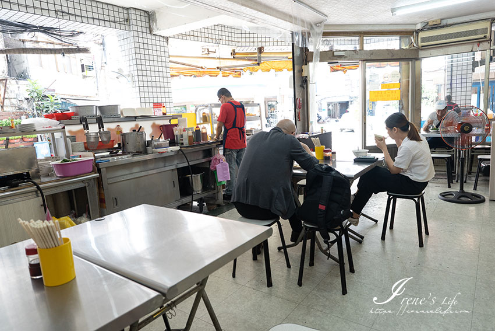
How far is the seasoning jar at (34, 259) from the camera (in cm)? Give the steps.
Endpoints: (30, 244), (37, 278)
Real span: about 13.5 cm
Span in the image = sqrt((37 - 30)^2 + (278 - 244)^2) = 35 px
Focal length: about 330 px
Depth = focal length * real span / span in the image = 330 * 13.5 / 35 = 127.3 cm
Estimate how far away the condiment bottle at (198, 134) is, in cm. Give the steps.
Endpoints: (197, 125), (198, 142)
Real span: about 24.5 cm
Span in the image = sqrt((198 - 197)^2 + (142 - 125)^2) = 17 px
Depth = focal length * real span / span in the image = 330 * 24.5 / 17 = 475.6 cm
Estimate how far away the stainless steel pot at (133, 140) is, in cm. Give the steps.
Endpoints: (121, 142), (145, 142)
Real span: about 30.7 cm
Span in the image = 145 - 121 = 24 px
Depth = focal length * real span / span in the image = 330 * 30.7 / 24 = 422.1 cm
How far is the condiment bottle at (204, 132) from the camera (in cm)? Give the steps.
Endpoints: (203, 125), (205, 141)
Real span: about 24.0 cm
Span in the image = sqrt((205 - 203)^2 + (141 - 125)^2) = 16 px
Depth = focal length * real span / span in the image = 330 * 24.0 / 16 = 495.0 cm
